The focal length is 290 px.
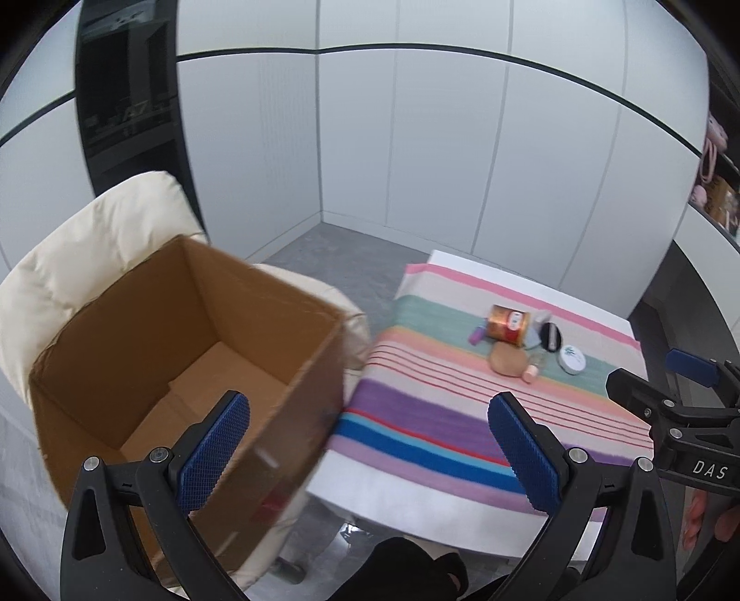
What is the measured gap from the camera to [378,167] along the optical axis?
1.244 m

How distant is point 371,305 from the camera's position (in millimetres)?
1147

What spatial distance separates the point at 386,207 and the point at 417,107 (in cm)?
54.5

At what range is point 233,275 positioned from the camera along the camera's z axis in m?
0.296

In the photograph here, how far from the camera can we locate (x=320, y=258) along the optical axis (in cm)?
137.0

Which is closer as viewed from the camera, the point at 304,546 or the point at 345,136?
the point at 304,546

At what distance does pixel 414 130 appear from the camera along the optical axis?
40.80 inches

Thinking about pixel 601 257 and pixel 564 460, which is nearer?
pixel 564 460

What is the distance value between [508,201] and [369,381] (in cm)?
104.7

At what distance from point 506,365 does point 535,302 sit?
0.679ft

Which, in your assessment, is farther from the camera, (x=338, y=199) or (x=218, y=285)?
(x=338, y=199)

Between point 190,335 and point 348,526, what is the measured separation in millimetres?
587

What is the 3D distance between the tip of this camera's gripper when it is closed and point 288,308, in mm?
169

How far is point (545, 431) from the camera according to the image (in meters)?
0.073

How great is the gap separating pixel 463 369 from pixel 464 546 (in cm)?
24.9

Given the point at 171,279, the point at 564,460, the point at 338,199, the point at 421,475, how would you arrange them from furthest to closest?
the point at 338,199 > the point at 171,279 > the point at 421,475 > the point at 564,460

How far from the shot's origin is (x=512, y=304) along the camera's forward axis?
49.6 cm

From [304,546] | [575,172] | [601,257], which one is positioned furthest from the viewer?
[601,257]

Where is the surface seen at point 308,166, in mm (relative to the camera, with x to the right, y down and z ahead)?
(-313, -762, 1326)

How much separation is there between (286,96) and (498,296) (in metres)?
1.209

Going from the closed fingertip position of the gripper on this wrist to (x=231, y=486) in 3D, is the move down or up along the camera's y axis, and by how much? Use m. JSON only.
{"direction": "down", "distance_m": 0.079}

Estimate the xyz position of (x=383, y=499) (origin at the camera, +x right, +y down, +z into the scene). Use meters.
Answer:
(0.017, 0.208, 0.265)

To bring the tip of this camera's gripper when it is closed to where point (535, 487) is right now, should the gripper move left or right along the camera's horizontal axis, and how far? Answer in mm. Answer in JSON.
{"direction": "right", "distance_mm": 51}

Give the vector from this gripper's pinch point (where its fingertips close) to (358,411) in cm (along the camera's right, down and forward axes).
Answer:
(-1.2, 9.1, 21.2)

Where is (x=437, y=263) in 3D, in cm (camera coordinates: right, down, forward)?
(14.7, -10.2, 58.0)

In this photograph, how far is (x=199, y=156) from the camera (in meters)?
0.781

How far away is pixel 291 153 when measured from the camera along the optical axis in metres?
1.181
